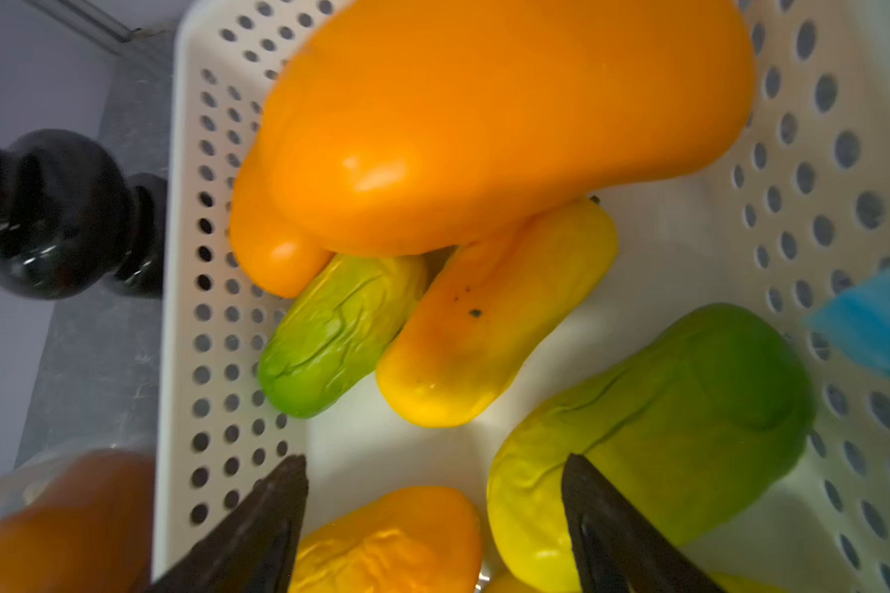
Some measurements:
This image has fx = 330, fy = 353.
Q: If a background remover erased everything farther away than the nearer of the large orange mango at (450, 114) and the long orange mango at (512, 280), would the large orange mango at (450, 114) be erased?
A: no
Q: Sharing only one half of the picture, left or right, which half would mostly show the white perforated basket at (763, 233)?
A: right
